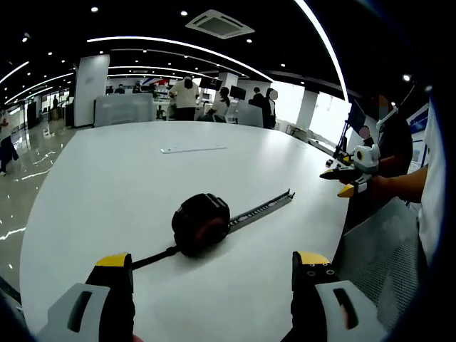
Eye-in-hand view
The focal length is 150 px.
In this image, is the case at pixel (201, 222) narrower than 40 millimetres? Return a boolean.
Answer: false
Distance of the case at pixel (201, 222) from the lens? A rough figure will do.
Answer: 18 centimetres, roughly.
